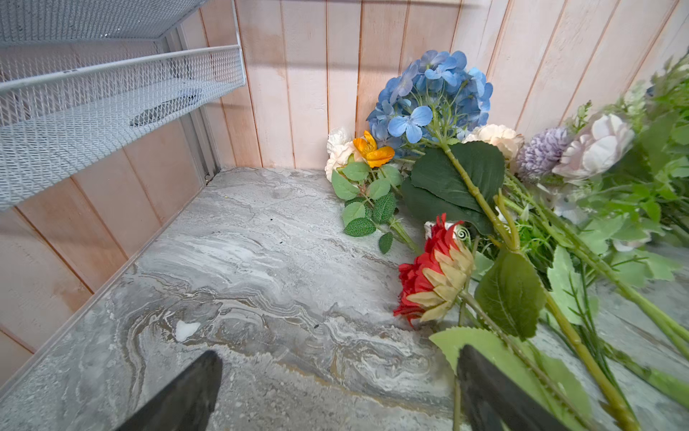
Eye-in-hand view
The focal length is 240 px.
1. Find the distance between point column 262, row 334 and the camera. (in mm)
209 millimetres
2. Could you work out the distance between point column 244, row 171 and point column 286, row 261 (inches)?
9.2 inches
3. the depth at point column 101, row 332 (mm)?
210 millimetres
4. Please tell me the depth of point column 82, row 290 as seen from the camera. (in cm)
27.2 centimetres
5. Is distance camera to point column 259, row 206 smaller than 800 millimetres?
yes
